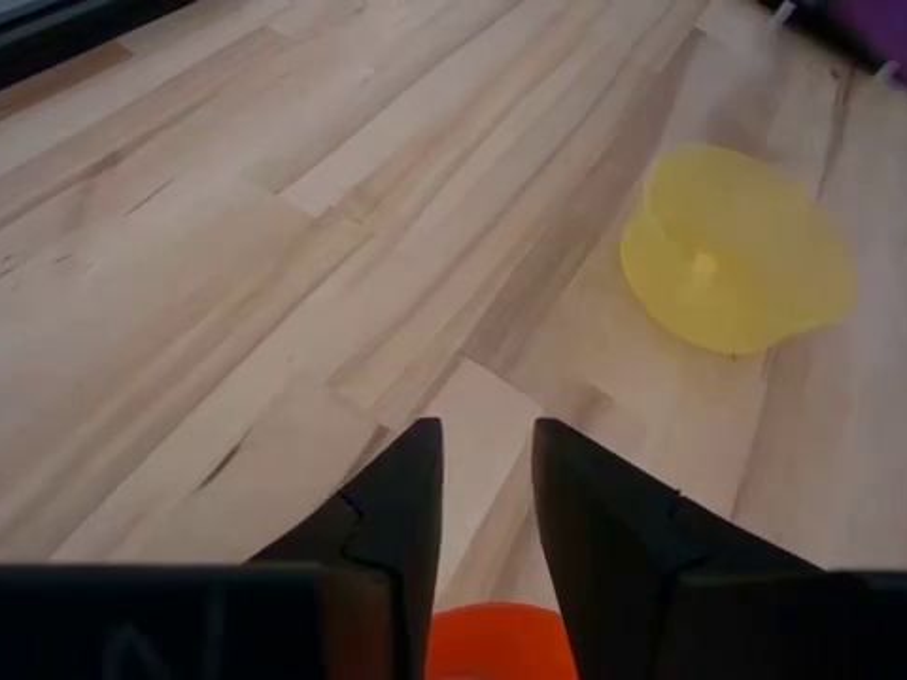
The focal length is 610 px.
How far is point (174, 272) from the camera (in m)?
0.259
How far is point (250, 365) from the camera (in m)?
0.246
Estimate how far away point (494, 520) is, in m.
0.239
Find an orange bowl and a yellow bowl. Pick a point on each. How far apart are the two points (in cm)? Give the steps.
Orange bowl: pixel (499, 641), depth ≈ 20.9 cm
Yellow bowl: pixel (726, 299), depth ≈ 28.5 cm
Offset in the image plane ≈ 16.8 cm
Depth offset = 28.5 − 20.9 = 7.6 cm
Straight-line distance = √(offset in the image plane² + depth offset²) = √(16.8² + 7.6²) = 18.4 cm
